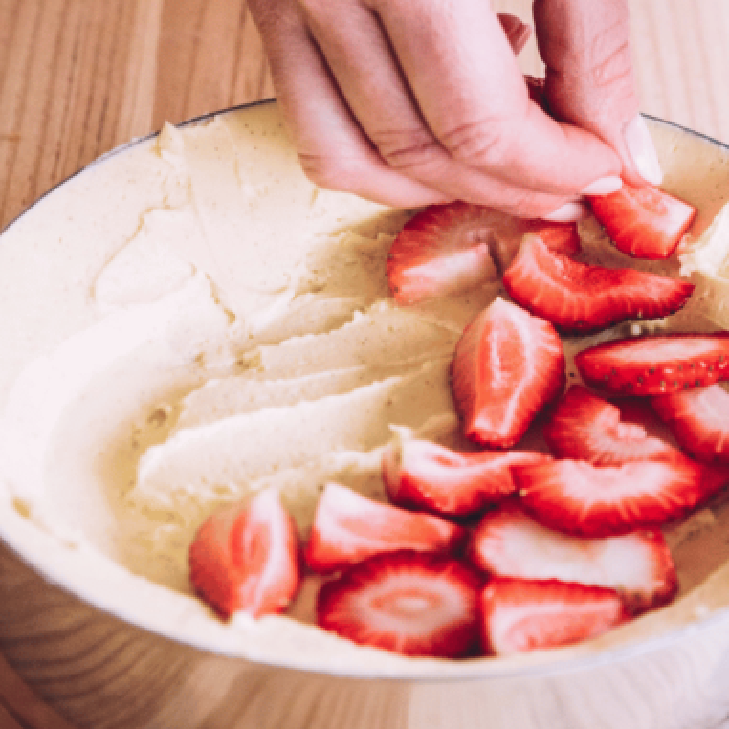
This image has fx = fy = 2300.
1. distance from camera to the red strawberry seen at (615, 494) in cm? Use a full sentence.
The camera is separated from the red strawberry seen at (615, 494) by 43.0 cm.
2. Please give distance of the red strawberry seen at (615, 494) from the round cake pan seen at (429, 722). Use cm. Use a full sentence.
The segment joining the red strawberry seen at (615, 494) and the round cake pan seen at (429, 722) has a length of 6.7 cm.
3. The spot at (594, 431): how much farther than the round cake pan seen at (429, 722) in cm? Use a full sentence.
The distance from the camera to the spot at (594, 431) minus the distance to the round cake pan seen at (429, 722) comes out to 6.4 cm.
